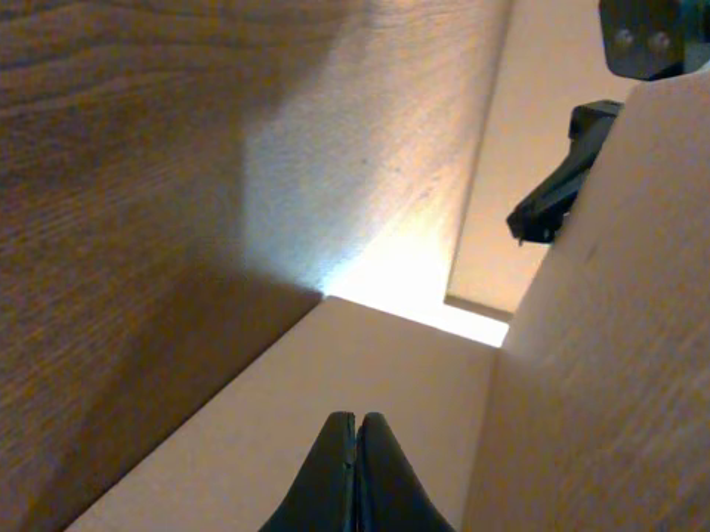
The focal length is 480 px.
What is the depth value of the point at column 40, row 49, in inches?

roughly 4 in

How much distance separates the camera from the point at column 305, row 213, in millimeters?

roughly 220 mm

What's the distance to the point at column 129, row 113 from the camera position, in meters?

roughly 0.11 m

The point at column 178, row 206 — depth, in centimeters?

roughly 14 cm

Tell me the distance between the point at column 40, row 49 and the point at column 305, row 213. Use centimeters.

roughly 13 cm

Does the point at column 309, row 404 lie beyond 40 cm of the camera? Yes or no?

no

